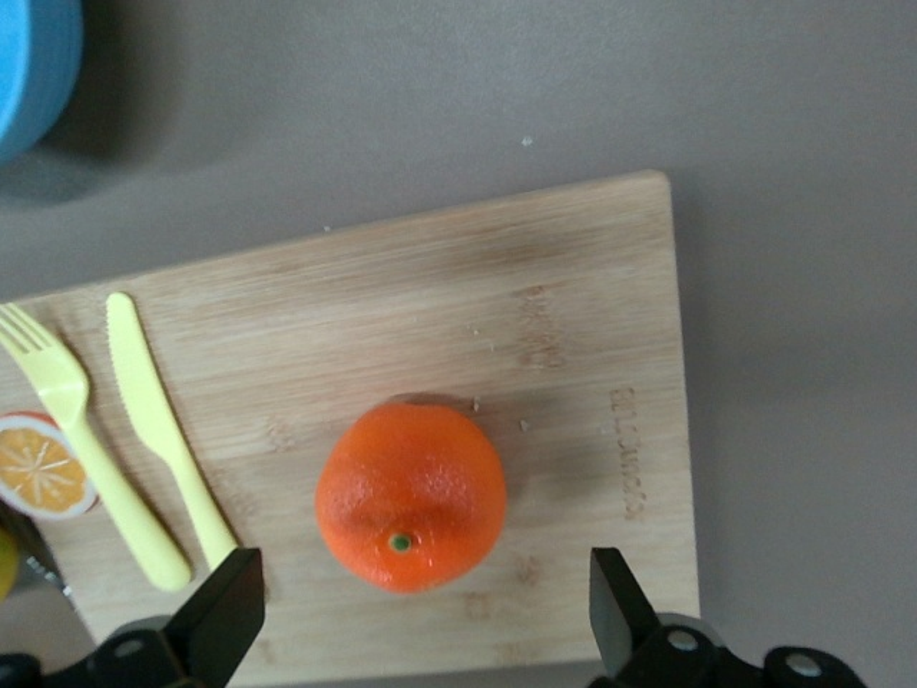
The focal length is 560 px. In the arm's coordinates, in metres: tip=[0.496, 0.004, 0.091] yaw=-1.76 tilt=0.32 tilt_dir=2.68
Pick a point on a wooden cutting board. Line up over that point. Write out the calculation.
Wooden cutting board: at (473, 330)
Spot straight below the gripper: (441, 490)
Error right in the picture: about 0.009 m
Error up in the picture: about 0.039 m
Picture right, in the arm's axes = (cos(yaw), sin(yaw)) = (cos(-1.76), sin(-1.76)) = (-0.188, -0.982)
Picture up, in the arm's axes = (-sin(yaw), cos(yaw)) = (0.982, -0.188)
Move = error right * picture right + error up * picture up = 0.009 * (-0.188, -0.982) + 0.039 * (0.982, -0.188) = (0.037, -0.016) m
Target = tip + move = (0.496, 0.004) + (0.037, -0.016) = (0.533, -0.012) m
Distance to move = sqrt(0.037^2 + (-0.016)^2) = 0.040 m
Lined up to begin with (within 0.02 m)? 0.040 >= 0.02, so no
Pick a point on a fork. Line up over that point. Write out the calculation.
Fork: at (80, 437)
Spot straight below the gripper: (441, 490)
Error right in the picture: about -0.170 m
Error up in the picture: about -0.010 m (measured in the arm's xy plane; from this camera angle, the point appears above the landing spot)
Picture right, in the arm's axes = (cos(yaw), sin(yaw)) = (cos(-1.76), sin(-1.76)) = (-0.188, -0.982)
Picture up, in the arm's axes = (-sin(yaw), cos(yaw)) = (0.982, -0.188)
Move = error right * picture right + error up * picture up = -0.170 * (-0.188, -0.982) + (-0.010) * (0.982, -0.188) = (0.022, 0.169) m
Target = tip + move = (0.496, 0.004) + (0.022, 0.169) = (0.518, 0.173) m
Distance to move = sqrt(0.022^2 + 0.169^2) = 0.170 m
Lined up to begin with (within 0.02 m)? 0.170 >= 0.02, so no
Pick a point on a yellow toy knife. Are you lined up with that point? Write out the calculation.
Yellow toy knife: at (166, 426)
Spot straight below the gripper: (441, 490)
Error right in the picture: about -0.132 m
Error up in the picture: about -0.006 m (measured in the arm's xy plane; from this camera angle, the point appears above the landing spot)
Picture right, in the arm's axes = (cos(yaw), sin(yaw)) = (cos(-1.76), sin(-1.76)) = (-0.188, -0.982)
Picture up, in the arm's axes = (-sin(yaw), cos(yaw)) = (0.982, -0.188)
Move = error right * picture right + error up * picture up = -0.132 * (-0.188, -0.982) + (-0.006) * (0.982, -0.188) = (0.019, 0.131) m
Target = tip + move = (0.496, 0.004) + (0.019, 0.131) = (0.515, 0.135) m
Distance to move = sqrt(0.019^2 + 0.131^2) = 0.132 m
Lined up (within 0.02 m)? 0.132 >= 0.02, so no
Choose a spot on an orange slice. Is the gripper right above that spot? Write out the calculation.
Orange slice: at (43, 465)
Spot straight below the gripper: (441, 490)
Error right in the picture: about -0.196 m
Error up in the picture: about -0.027 m (measured in the arm's xy plane; from this camera angle, the point appears above the landing spot)
Picture right, in the arm's axes = (cos(yaw), sin(yaw)) = (cos(-1.76), sin(-1.76)) = (-0.188, -0.982)
Picture up, in the arm's axes = (-sin(yaw), cos(yaw)) = (0.982, -0.188)
Move = error right * picture right + error up * picture up = -0.196 * (-0.188, -0.982) + (-0.027) * (0.982, -0.188) = (0.010, 0.198) m
Target = tip + move = (0.496, 0.004) + (0.010, 0.198) = (0.506, 0.202) m
Distance to move = sqrt(0.010^2 + 0.198^2) = 0.198 m
Lined up (within 0.02 m)? 0.198 >= 0.02, so no
